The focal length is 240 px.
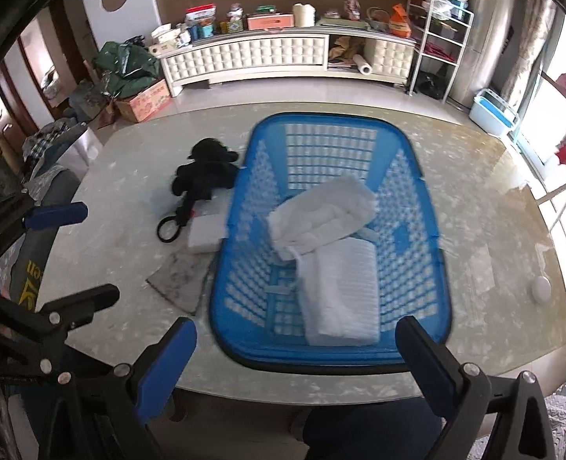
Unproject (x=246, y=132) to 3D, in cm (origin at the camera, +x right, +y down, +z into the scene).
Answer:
(-7.8, -20.2, 46.6)

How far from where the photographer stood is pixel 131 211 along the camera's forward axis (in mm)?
385

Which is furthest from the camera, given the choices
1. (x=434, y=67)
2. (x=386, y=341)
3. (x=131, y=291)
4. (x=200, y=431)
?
(x=434, y=67)

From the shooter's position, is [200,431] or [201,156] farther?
[200,431]

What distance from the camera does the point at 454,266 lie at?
0.286 meters

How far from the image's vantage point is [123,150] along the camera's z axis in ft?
1.631

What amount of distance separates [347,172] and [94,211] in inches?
19.89

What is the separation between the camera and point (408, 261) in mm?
209

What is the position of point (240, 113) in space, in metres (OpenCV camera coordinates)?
(-0.102, -0.273, 0.510)

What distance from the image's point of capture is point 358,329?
0.217m

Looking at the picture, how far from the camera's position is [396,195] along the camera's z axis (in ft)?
0.824

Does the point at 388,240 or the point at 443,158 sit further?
the point at 443,158

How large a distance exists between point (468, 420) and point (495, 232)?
0.437 metres

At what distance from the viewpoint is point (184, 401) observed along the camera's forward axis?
22.89 inches

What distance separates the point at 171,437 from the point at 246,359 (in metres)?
0.799

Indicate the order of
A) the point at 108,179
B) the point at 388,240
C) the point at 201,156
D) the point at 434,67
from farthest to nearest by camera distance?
the point at 434,67
the point at 108,179
the point at 201,156
the point at 388,240

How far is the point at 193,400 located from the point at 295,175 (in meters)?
0.734

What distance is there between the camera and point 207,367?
248mm

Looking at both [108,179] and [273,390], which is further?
[108,179]

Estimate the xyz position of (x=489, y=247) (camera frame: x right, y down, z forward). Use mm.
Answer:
(349, 22, 296)

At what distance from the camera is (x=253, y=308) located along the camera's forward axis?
22.6cm

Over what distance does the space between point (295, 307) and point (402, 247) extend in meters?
0.141

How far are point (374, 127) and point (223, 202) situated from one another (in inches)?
9.78
